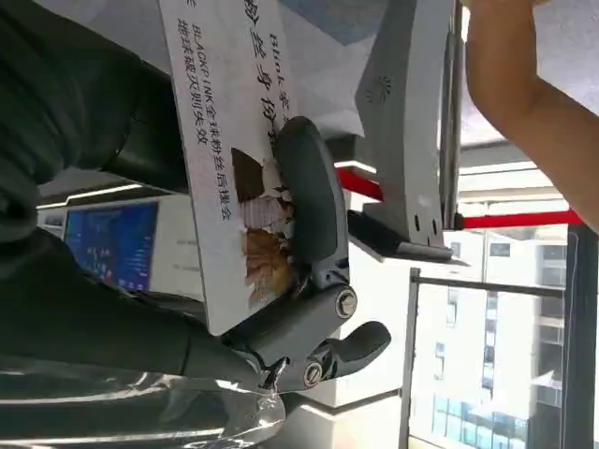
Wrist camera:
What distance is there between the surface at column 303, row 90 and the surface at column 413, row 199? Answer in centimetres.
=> 177
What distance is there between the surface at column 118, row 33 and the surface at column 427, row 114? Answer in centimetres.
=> 172
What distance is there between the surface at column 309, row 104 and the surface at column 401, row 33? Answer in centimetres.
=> 170
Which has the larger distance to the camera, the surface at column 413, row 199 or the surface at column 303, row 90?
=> surface at column 303, row 90
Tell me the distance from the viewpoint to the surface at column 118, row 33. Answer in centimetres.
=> 215
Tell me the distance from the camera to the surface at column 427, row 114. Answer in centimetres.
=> 129
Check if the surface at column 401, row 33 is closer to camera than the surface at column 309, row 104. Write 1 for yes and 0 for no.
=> 1
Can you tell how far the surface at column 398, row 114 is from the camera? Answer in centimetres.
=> 123
